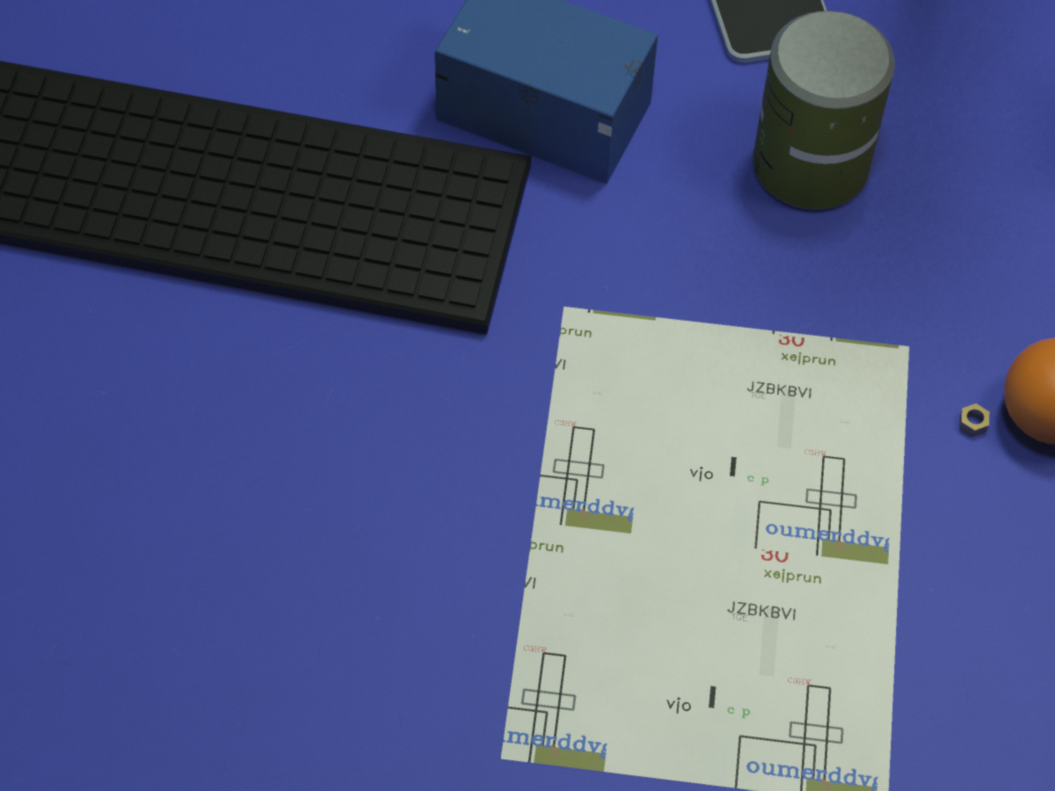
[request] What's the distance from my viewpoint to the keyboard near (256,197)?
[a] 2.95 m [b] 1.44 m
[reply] b
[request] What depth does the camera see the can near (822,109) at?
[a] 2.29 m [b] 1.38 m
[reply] b
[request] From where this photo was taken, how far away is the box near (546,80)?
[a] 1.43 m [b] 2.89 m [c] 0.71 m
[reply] a
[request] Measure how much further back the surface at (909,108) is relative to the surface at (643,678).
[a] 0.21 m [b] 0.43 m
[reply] a
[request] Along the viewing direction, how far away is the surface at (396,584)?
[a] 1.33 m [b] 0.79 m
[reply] a
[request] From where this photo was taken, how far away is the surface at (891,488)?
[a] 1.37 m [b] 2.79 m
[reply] a
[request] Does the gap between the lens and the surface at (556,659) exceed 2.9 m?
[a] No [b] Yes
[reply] a
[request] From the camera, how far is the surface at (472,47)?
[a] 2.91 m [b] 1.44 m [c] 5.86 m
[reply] b
